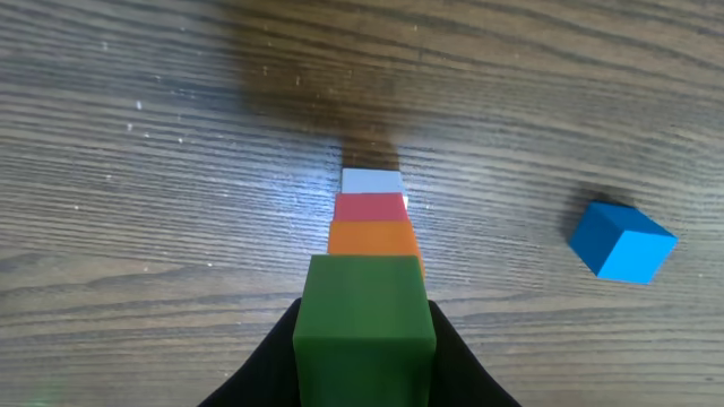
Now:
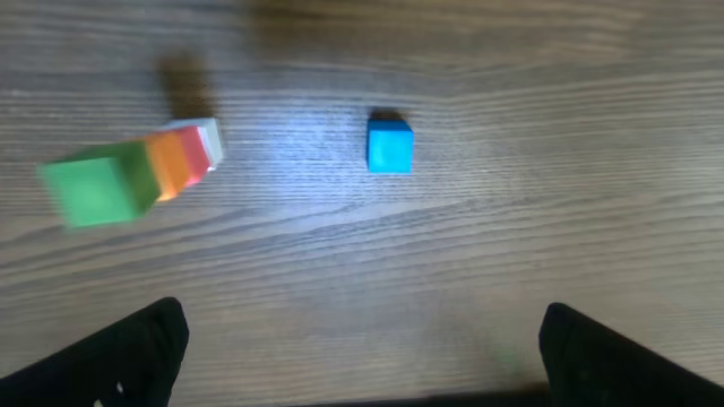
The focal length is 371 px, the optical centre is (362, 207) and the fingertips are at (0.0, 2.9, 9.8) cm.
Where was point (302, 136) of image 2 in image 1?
[502, 208]
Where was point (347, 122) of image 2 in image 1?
[564, 200]
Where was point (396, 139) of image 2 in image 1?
[651, 244]
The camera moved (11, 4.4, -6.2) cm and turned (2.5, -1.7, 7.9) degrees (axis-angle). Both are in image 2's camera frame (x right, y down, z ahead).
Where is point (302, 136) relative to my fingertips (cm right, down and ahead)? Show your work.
Same point in image 1: (502, 208)
Lens distortion: small
With the camera's turn undone = (502, 208) rotated by (-2.5, 1.7, -7.9) degrees = (515, 204)
Disparity in x = 515 - 302 = 213 px
Pixels from centre = 515 - 362 = 153 px
Depth = (focal length * move right - pixels from centre * move ahead) / disparity = (371 * 11 - 153 * (-6.2)) / 213 = (4081 - (-948.6)) / 213 = 5029.6 / 213 = 23.6 cm
Right of the camera = (x - centre x) * depth / focal length = (302 - 362) * 23.6 / 371 = -3.8 cm
Down from the camera = (y - centre y) * depth / focal length = (136 - 207) * 23.6 / 371 = -4.5 cm
Offset = (right, down, depth) - fingertips = (-3.8, -4.5, 23.6) - (0.0, 2.9, 9.8) = (-3.8, -7.4, 13.8) cm
Between the fingers? no
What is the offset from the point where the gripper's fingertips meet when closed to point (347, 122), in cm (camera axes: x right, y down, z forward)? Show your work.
Same point in image 1: (564, 200)
Lens distortion: small
With the camera's turn undone = (564, 200) rotated by (-2.5, 1.7, -7.9) degrees = (576, 187)
Disparity in x = 576 - 347 = 229 px
Pixels from centre = 576 - 362 = 214 px
Depth = (focal length * move right - pixels from centre * move ahead) / disparity = (371 * 11 - 214 * (-6.2)) / 229 = (4081 - (-1326.8)) / 229 = 5407.8 / 229 = 23.6 cm
Right of the camera = (x - centre x) * depth / focal length = (347 - 362) * 23.6 / 371 = -1.0 cm
Down from the camera = (y - centre y) * depth / focal length = (122 - 207) * 23.6 / 371 = -5.4 cm
Offset = (right, down, depth) - fingertips = (-1.0, -5.4, 23.6) - (0.0, 2.9, 9.8) = (-1.0, -8.3, 13.8) cm
Between the fingers? no
